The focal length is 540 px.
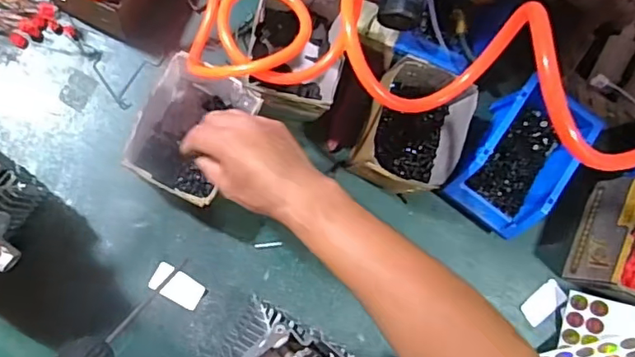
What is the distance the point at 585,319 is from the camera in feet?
2.435

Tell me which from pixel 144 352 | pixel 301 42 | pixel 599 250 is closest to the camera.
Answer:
pixel 301 42

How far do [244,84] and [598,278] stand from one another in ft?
1.669

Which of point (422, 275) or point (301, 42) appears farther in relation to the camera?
point (301, 42)

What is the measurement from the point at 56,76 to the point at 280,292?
390 mm

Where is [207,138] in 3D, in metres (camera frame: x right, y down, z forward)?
(-0.106, -0.037, 0.512)

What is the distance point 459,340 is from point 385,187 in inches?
12.93

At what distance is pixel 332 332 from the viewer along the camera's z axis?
0.705m

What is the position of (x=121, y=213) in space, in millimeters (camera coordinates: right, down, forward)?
(-247, 45, 661)

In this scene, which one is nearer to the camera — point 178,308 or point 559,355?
point 178,308

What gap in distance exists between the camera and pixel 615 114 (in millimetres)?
721

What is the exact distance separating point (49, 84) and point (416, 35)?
18.39 inches

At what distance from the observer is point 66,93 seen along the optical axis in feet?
2.180

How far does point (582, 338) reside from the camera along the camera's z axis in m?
0.747

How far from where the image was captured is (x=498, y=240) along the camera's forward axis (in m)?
0.756

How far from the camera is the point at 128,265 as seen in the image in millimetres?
650

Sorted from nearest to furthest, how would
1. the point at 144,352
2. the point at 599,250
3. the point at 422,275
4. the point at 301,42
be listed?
the point at 422,275
the point at 301,42
the point at 144,352
the point at 599,250

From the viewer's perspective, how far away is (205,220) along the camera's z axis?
0.685 m

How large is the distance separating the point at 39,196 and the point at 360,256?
39.5 cm

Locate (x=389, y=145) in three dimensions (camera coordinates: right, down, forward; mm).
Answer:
(93, -42, 721)

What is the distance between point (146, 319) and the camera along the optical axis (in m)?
0.646

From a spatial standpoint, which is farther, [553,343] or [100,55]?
[553,343]

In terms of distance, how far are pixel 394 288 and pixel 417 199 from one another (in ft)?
1.140
